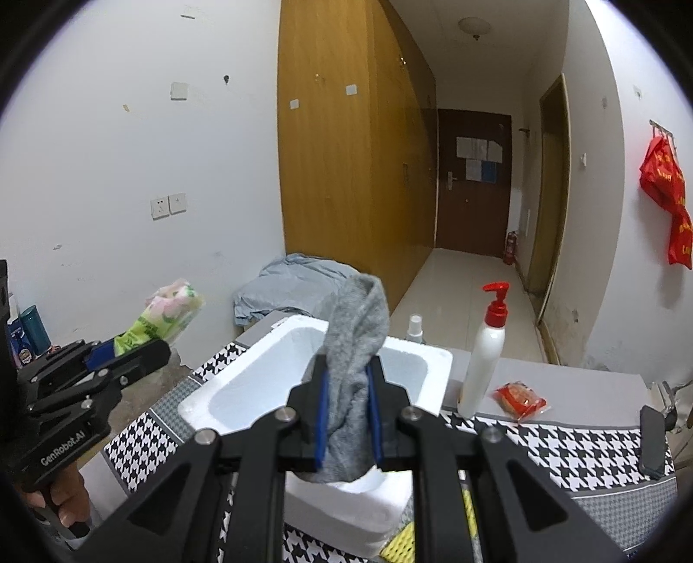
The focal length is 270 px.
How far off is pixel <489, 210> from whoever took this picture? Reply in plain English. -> It's 313.7 centimetres away.
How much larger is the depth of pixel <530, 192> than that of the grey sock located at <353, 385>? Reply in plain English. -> Around 222.0 centimetres deeper.
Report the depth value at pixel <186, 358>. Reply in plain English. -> Roughly 109.1 centimetres.
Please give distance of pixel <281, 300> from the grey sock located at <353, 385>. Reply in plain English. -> Somewhere around 115.6 centimetres.
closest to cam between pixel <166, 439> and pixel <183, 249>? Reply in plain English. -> Pixel <166, 439> sits closer.
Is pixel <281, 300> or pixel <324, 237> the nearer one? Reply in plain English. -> Pixel <281, 300>, it seems.
